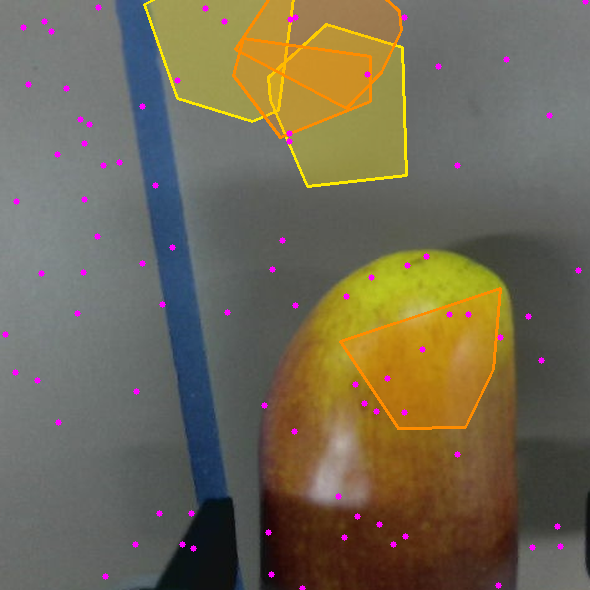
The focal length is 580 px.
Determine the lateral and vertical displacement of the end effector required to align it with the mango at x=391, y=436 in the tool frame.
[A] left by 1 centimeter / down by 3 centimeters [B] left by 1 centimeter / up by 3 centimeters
B
